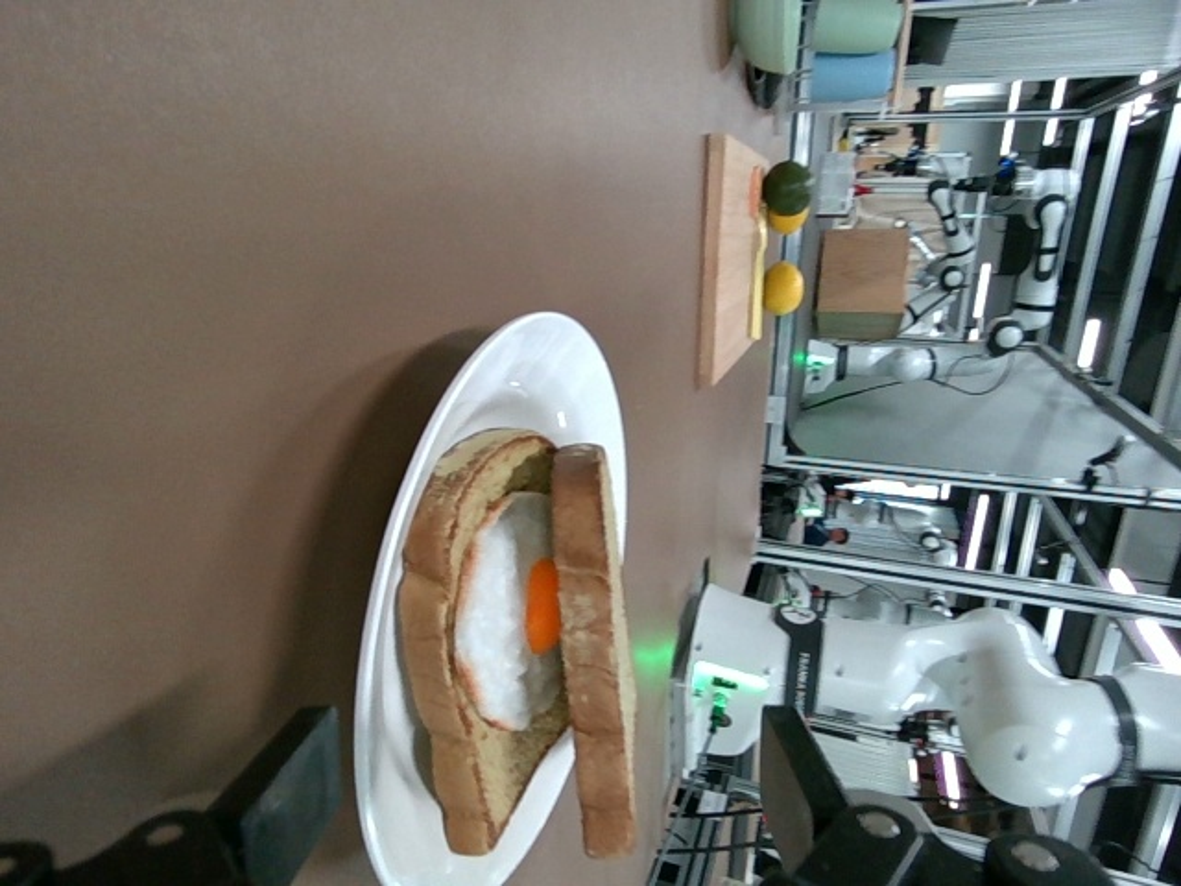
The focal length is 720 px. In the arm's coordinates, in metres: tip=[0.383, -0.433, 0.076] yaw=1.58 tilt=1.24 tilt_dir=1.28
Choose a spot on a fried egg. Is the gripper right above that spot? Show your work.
Fried egg: pixel (526, 611)
Spot straight below the gripper: (268, 652)
Offset right in the picture ≈ 0.080 m
Offset up in the picture ≈ -0.031 m (measured parallel to the ground, though from here the point appears above the landing spot)
Picture right, in the arm's axes = (cos(yaw), sin(yaw)) = (cos(1.58), sin(1.58)) = (-0.009, 1.000)
Picture up, in the arm's axes = (-sin(yaw), cos(yaw)) = (-1.000, -0.009)
Move = offset right × picture right + offset up × picture up = 0.080 × (-0.009, 1.000) + (-0.031) × (-1.000, -0.009) = (0.030, 0.080) m
Target = tip + move = (0.383, -0.433) + (0.030, 0.080) = (0.413, -0.353) m
Length of the move = √(0.030² + 0.080²) = 0.085 m
Lined up (within 0.02 m)? 0.085 ≥ 0.02, so no
